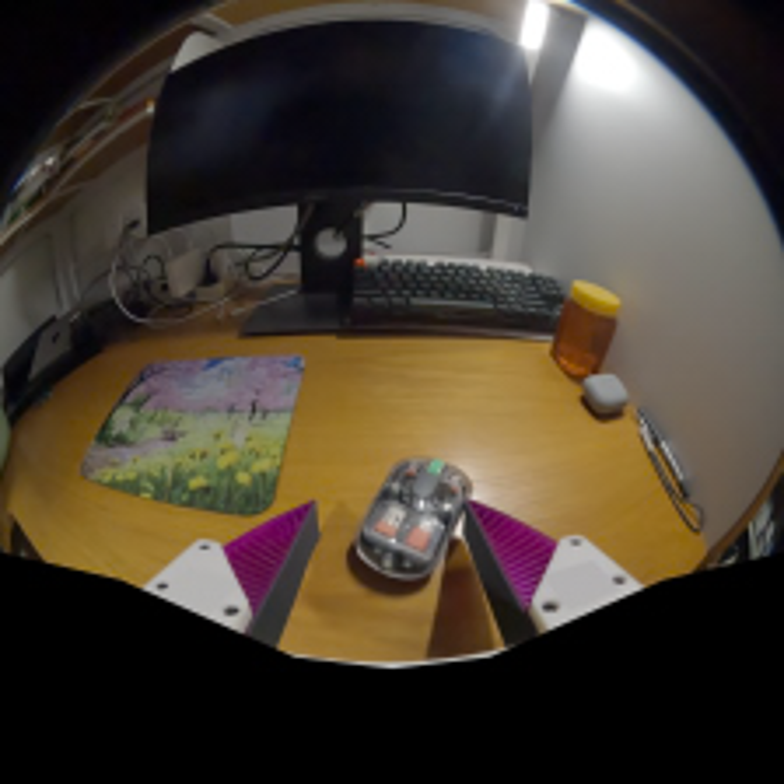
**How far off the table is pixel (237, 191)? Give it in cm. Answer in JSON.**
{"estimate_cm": 20.9}

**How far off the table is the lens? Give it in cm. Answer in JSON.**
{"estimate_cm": 20.5}

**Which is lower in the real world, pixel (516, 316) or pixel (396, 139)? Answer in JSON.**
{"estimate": "pixel (516, 316)"}

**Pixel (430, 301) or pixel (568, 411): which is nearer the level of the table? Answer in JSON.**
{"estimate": "pixel (568, 411)"}

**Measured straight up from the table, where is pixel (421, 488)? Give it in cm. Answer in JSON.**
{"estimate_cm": 5.1}

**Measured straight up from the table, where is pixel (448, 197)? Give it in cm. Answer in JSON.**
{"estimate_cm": 18.9}

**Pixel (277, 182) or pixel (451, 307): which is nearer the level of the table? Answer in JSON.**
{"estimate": "pixel (451, 307)"}

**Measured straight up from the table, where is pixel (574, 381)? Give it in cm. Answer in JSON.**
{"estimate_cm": 0.0}

